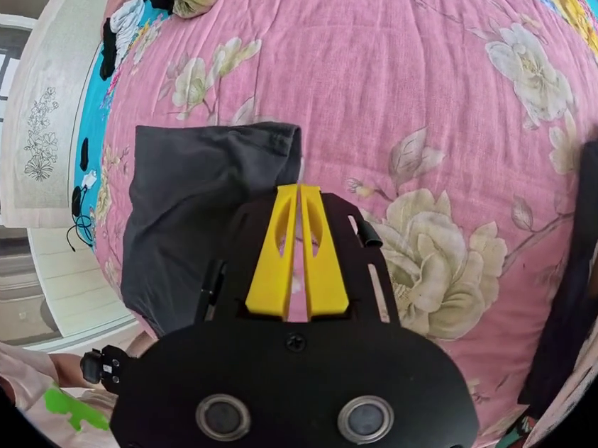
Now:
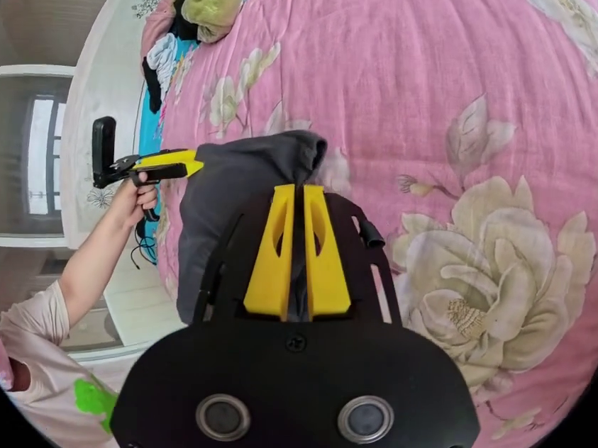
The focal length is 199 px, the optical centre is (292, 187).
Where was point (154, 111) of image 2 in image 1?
[105, 77]
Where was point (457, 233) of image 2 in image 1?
[389, 226]
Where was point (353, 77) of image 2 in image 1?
[324, 91]
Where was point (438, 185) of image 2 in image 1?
[379, 189]
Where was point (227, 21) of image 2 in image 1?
[209, 2]
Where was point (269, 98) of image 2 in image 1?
[241, 91]
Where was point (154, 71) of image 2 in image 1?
[115, 34]
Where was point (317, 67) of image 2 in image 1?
[293, 74]
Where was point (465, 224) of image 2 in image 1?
[396, 220]
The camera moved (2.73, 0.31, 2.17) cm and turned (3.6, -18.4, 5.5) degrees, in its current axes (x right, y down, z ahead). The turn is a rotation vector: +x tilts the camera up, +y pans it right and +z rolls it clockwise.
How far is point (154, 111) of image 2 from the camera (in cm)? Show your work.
Match in image 1: (105, 77)
Lens distortion: too large to triangulate
Depth ≈ 73.8 cm
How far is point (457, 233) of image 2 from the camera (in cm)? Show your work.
Match in image 1: (389, 226)
Lens distortion: too large to triangulate
Depth ≈ 10.0 cm
